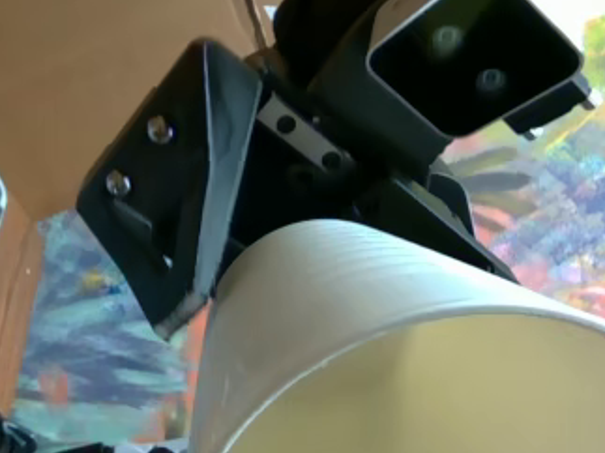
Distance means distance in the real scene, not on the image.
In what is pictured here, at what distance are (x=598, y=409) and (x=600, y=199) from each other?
1.093 m

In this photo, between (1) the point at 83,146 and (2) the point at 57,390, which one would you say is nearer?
(1) the point at 83,146

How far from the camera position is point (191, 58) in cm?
15.7

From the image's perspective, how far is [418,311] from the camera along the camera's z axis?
79mm

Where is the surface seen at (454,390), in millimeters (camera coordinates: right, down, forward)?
(32, 36, 138)

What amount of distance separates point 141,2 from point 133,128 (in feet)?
2.257

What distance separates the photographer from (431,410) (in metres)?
0.140

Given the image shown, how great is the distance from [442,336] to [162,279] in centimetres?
6.3

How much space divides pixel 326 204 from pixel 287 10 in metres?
0.091

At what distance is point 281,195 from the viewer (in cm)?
20.6

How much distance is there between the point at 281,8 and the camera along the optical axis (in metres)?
0.254

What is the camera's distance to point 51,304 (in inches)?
37.98

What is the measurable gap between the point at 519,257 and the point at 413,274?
1094mm

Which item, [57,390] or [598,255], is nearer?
[57,390]

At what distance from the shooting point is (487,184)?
3.483 feet

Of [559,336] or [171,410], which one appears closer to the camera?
[559,336]

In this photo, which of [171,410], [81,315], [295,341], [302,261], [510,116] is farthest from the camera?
[171,410]

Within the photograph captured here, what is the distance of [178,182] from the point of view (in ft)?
0.521

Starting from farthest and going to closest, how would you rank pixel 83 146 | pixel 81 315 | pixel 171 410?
pixel 171 410, pixel 81 315, pixel 83 146

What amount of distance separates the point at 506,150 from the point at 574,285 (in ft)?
0.976

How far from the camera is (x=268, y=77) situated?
7.55 inches

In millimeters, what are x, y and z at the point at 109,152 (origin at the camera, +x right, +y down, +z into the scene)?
(-56, -22, 170)

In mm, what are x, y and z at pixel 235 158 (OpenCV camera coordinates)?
(-17, -17, 149)
